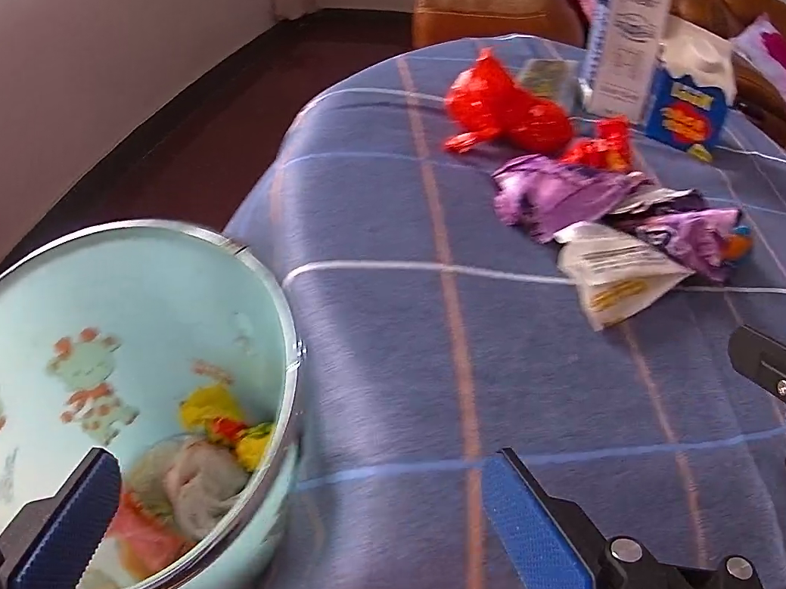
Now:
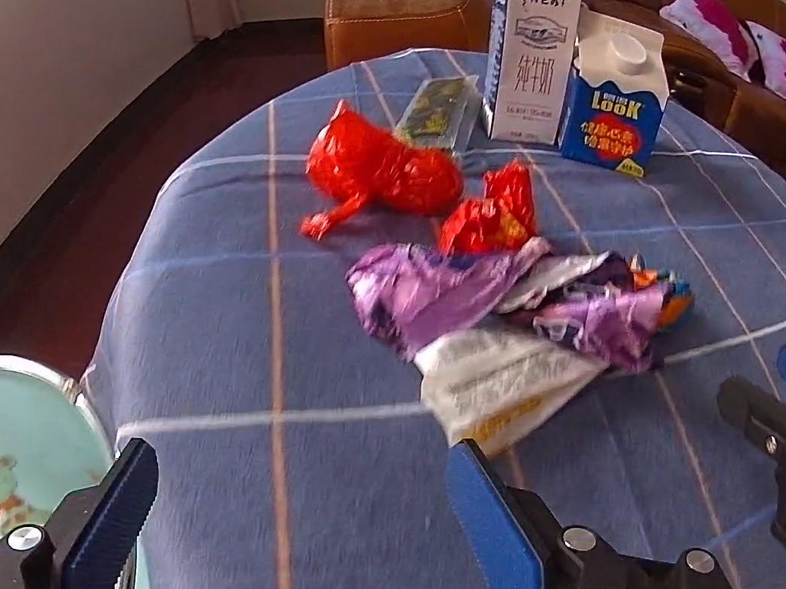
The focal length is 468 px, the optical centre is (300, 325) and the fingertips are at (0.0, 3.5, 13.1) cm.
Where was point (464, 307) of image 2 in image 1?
[590, 205]
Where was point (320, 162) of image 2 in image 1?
[461, 97]
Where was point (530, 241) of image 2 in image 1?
[634, 172]
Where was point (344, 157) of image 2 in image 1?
[486, 93]
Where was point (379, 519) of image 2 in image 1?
[536, 351]
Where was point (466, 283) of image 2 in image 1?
[593, 186]
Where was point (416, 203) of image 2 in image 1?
[538, 140]
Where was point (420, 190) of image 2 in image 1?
[541, 131]
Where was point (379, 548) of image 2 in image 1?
[540, 372]
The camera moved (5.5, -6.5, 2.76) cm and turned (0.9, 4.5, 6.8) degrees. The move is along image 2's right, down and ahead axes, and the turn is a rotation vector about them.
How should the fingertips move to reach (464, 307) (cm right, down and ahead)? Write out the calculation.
Match in image 1: (590, 205)
Lens distortion: too large to triangulate
Depth: about 17.6 cm
Right of the camera: about 6.4 cm
Down from the camera: about -0.7 cm
From the fingertips = (right, down, depth) - fingertips = (6.4, -0.7, 17.6) - (0.0, 3.5, 13.1) = (6.4, -4.2, 4.5) cm
Between the fingers? no
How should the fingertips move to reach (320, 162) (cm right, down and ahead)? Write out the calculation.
Match in image 1: (461, 97)
Lens distortion: too large to triangulate
Depth: about 24.8 cm
Right of the camera: about 1.1 cm
Down from the camera: about -9.0 cm
From the fingertips = (right, down, depth) - fingertips = (1.1, -9.0, 24.8) - (0.0, 3.5, 13.1) = (1.1, -12.5, 11.7) cm
Between the fingers? no
